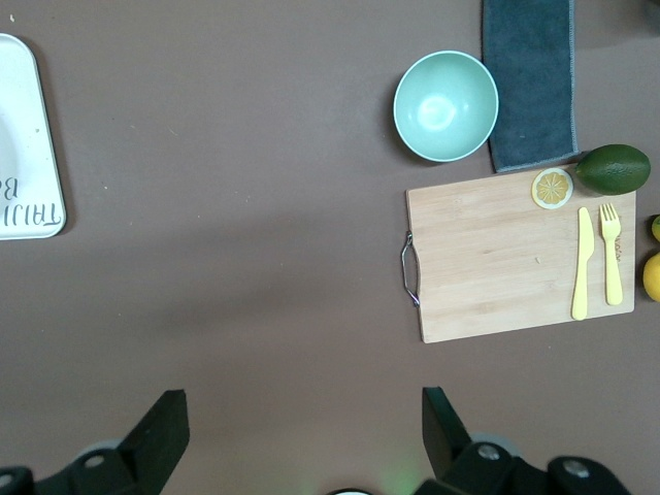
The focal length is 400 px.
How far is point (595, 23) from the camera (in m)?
0.530
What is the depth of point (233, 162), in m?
0.555
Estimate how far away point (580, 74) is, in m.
0.542
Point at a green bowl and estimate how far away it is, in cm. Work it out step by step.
Pixel: (446, 98)
Edge pixels: (446, 51), (446, 161)
Size in pixels = 161 − 51 = 110 px
Physical size ≈ 13.5 cm
Depth = focal length × physical size ÷ size in pixels = 400 × 13.5 ÷ 110 = 49.1 cm
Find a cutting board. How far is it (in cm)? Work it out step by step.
Pixel: (498, 255)
Edge pixels: (417, 266), (634, 233)
Size in pixels = √((634 − 417)² + (266 − 233)²) = 219 px
Physical size ≈ 32.4 cm
Depth = focal length × physical size ÷ size in pixels = 400 × 32.4 ÷ 219 = 59.2 cm
